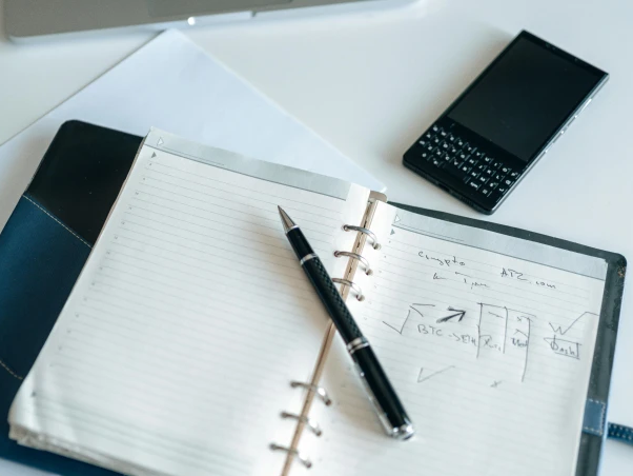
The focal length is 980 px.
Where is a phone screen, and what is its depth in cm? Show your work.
Pixel: (525, 98)
Edges: (467, 127), (599, 71)
Apparent size = √((599 - 467)² + (127 - 71)²) = 143 px
Physical size ≈ 8.9 cm
Distance from the camera = focal length × physical size / apparent size = 980 × 8.9 / 143 = 61.0 cm
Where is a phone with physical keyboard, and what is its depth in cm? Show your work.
Pixel: (504, 121)
Edges: (436, 184), (577, 58)
Apparent size = √((577 - 436)² + (184 - 58)²) = 189 px
Physical size ≈ 11.5 cm
Distance from the camera = focal length × physical size / apparent size = 980 × 11.5 / 189 = 59.6 cm
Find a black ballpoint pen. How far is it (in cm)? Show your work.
Pixel: (351, 336)
Edges: (278, 205), (406, 437)
Apparent size = √((406 - 278)² + (437 - 205)²) = 265 px
Physical size ≈ 13.4 cm
Distance from the camera = focal length × physical size / apparent size = 980 × 13.4 / 265 = 49.6 cm
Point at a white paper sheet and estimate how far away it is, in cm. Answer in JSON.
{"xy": [136, 110], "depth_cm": 61.4}
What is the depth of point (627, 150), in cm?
60.5
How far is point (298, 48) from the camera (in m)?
0.643
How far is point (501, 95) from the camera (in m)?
0.606
